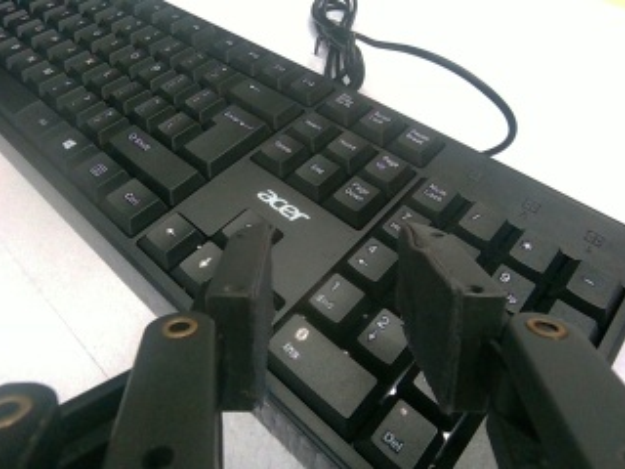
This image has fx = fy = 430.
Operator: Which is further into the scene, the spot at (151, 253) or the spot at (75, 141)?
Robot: The spot at (75, 141).
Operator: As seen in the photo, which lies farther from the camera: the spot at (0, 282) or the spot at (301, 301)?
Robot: The spot at (0, 282).
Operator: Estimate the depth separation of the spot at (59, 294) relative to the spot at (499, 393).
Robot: Around 85 mm.
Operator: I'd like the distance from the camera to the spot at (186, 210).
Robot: Around 158 mm.
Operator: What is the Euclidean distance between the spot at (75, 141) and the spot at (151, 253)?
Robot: Around 73 mm.
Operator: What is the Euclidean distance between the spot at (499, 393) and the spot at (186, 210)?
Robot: Around 123 mm.
